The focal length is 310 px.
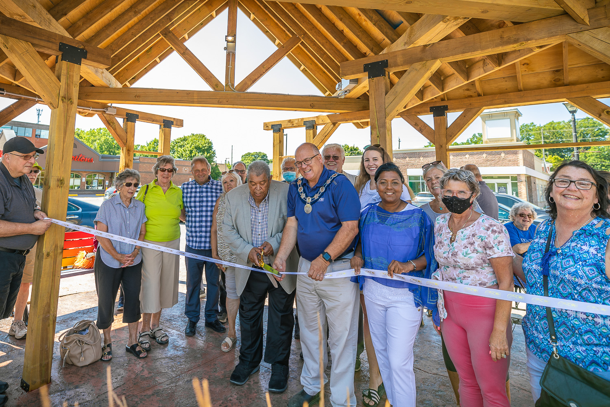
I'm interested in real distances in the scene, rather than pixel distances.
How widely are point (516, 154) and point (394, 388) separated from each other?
2733 centimetres

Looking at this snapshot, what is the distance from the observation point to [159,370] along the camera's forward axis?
291 cm

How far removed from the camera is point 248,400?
248cm

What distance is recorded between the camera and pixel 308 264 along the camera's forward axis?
8.11ft

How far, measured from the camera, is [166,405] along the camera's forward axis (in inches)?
94.5

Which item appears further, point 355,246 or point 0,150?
point 0,150

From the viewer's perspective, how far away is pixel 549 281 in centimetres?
160

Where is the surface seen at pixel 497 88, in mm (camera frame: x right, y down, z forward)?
(3822, -2285, 6172)

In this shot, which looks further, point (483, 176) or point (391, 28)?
point (483, 176)

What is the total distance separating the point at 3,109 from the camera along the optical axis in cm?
593

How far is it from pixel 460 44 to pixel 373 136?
4.58 feet

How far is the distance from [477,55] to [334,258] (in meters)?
3.05

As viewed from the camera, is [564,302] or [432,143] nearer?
[564,302]

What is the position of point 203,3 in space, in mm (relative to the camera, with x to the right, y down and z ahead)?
(-2095, -4135, 6406)

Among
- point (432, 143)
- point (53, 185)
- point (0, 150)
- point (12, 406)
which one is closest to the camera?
point (12, 406)

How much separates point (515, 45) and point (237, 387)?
4369 mm

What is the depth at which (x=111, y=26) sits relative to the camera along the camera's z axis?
5074mm

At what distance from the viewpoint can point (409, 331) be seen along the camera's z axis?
2025 mm

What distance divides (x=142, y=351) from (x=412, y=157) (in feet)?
90.3

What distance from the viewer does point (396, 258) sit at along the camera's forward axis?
2137mm

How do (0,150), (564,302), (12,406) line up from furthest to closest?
(0,150) > (12,406) > (564,302)

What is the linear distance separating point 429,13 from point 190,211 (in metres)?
3.34

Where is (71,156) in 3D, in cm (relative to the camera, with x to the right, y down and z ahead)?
(-237, -47, 314)
